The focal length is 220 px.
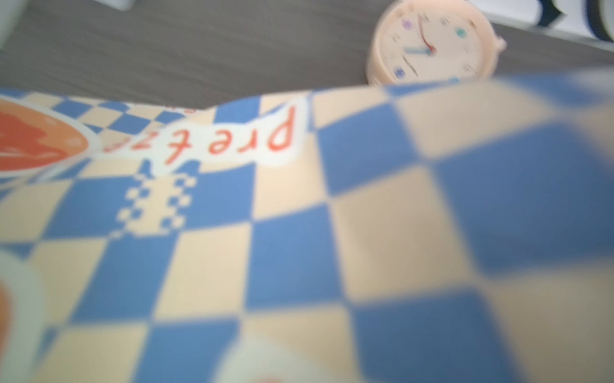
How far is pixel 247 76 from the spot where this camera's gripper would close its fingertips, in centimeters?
27.3

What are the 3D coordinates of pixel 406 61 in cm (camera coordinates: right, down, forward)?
(12.5, -13.7, 23.7)

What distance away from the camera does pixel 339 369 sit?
0.151ft

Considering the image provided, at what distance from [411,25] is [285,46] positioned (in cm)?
15.0

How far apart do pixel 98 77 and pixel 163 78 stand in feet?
0.307

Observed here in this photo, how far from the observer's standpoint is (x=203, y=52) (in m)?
0.288

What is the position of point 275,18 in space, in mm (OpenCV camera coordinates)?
(-24, -221, 290)

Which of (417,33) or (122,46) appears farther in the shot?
(122,46)

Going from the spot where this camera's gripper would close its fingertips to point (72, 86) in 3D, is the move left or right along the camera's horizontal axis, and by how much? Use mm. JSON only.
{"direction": "left", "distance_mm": 302}

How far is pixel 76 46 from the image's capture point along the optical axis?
30.4 centimetres

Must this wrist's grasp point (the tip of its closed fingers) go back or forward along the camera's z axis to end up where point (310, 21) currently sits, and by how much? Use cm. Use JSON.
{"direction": "forward", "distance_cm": 19.1}

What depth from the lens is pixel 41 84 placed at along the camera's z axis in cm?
29.9

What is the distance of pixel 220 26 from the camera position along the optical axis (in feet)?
0.962

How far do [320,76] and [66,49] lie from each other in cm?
36.2

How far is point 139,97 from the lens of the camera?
28.4 centimetres

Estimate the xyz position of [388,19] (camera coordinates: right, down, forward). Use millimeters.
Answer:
(106, -182, 240)

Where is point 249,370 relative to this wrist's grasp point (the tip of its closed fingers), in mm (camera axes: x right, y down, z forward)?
(-9, -12, -45)

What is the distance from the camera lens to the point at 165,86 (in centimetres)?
28.4

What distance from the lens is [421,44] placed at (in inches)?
9.37

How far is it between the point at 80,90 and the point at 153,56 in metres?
0.109

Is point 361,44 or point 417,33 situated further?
point 361,44

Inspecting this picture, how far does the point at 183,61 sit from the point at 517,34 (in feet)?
1.384

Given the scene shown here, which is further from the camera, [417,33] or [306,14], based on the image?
[306,14]

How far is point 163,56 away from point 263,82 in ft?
0.473

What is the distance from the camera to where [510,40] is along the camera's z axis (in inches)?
10.31
